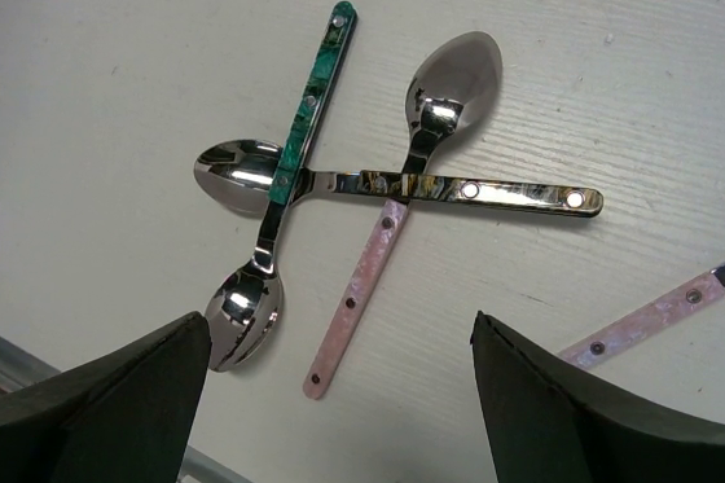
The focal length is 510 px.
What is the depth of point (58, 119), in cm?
34.7
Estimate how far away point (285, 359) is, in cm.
28.7
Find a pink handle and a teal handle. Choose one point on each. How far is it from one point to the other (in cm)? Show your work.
Pink handle: pixel (382, 238), depth ≈ 26.1 cm
Teal handle: pixel (342, 18), depth ≈ 27.1 cm
Gap in the image plane ≈ 12.1 cm
Depth gap = 27.1 - 26.1 = 1.0 cm
Distance = √(gap in the image plane² + depth gap²) = √(12.1² + 1.0²) = 12.1 cm
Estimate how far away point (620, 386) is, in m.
0.233
